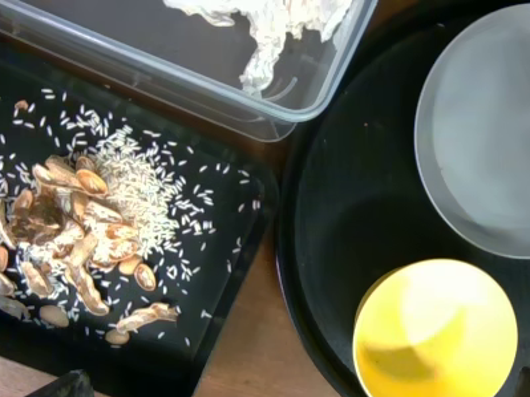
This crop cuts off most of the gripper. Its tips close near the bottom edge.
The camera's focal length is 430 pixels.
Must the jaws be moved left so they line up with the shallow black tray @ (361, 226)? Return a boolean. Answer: false
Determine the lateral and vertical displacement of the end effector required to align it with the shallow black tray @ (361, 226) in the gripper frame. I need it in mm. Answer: 41 millimeters to the right, 66 millimeters down
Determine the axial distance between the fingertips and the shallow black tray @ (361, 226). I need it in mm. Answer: approximately 235 millimeters
